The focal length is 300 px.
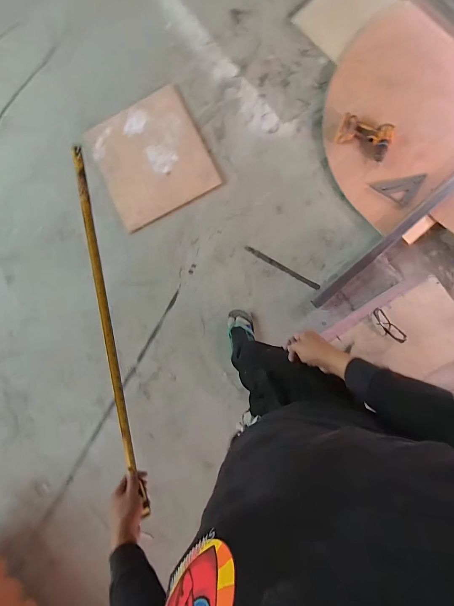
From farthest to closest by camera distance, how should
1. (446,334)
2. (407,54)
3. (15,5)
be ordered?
1. (15,5)
2. (407,54)
3. (446,334)

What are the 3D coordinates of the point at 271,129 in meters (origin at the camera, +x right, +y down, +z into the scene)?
(0.202, -0.789, 1.350)

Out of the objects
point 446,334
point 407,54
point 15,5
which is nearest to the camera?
point 446,334

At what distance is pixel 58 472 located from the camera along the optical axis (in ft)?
4.773

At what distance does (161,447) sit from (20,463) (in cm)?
68.1

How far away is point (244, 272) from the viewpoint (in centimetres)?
136.1

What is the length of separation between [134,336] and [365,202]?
1219mm

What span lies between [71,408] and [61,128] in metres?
1.406

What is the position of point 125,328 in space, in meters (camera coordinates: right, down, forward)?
(-0.470, 0.118, 1.380)

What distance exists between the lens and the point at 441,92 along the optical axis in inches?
49.05

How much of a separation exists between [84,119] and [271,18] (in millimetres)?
1017

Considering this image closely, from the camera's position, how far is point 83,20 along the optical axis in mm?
1453

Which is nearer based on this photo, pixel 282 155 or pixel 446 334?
pixel 446 334

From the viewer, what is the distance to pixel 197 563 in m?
0.259

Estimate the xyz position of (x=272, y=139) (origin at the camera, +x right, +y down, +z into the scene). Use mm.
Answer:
(204, -736, 1337)

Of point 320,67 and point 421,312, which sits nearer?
point 421,312

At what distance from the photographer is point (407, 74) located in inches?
49.59

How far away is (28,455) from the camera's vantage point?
1.401 m

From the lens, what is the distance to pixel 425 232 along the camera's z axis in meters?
1.261

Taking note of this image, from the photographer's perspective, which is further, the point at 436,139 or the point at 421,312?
the point at 436,139

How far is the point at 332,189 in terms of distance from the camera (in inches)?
52.07

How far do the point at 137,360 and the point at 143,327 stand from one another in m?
0.157

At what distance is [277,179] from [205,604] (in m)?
1.374
